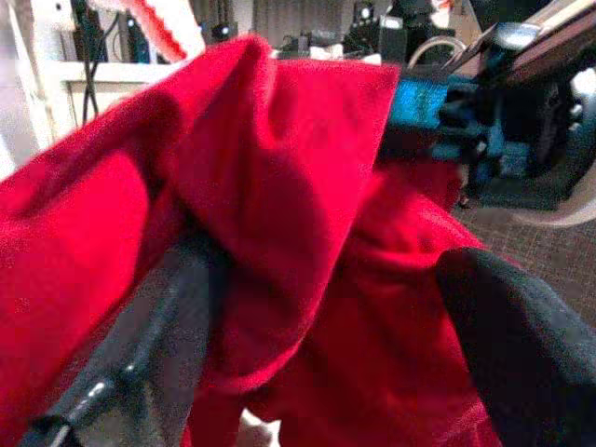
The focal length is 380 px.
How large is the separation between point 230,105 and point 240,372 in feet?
0.20

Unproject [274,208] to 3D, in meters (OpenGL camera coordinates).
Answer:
(-0.005, 0.003, -0.077)

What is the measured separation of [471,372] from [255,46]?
3.41 inches

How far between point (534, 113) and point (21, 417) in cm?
13.7

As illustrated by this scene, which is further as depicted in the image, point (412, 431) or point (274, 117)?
point (412, 431)

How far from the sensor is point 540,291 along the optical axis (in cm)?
7.1

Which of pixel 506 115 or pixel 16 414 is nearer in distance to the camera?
pixel 16 414

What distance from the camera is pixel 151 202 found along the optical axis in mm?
90

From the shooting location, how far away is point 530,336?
0.210 ft

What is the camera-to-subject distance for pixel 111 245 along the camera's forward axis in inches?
3.22

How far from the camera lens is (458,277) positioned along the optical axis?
0.09m

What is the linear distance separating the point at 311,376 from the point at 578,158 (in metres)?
0.10

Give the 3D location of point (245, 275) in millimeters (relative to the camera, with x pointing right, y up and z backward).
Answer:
(-12, -11, -86)

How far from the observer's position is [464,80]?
0.339 feet

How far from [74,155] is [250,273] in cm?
4.6

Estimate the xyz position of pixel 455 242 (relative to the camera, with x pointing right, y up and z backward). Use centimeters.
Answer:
(4.2, -0.5, -10.2)

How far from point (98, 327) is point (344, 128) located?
2.58 inches

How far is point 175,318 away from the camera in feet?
0.21

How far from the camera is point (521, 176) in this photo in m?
0.11

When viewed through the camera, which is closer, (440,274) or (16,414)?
(16,414)

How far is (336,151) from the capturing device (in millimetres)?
80
